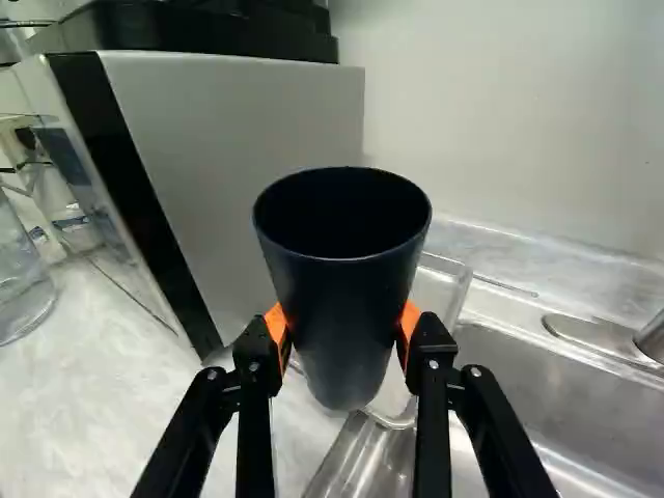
> Pixel (588, 177) — depth?
A) 631 mm
B) 345 mm
B)
> What distance is there between pixel (163, 215) and pixel (393, 56)?
A) 1377 mm
B) 766 mm
C) 426 mm
C)
> How far off is pixel (415, 416) from whoever took this picture?
A) 144 mm
B) 86 mm
C) 51 mm
D) 242 mm
D)
> depth of pixel (393, 56)
A) 201 mm
B) 398 mm
C) 51 mm
D) 101 mm
B)
> Give me the depth of pixel (163, 215).
A) 355 mm
B) 115 mm
C) 202 mm
C)
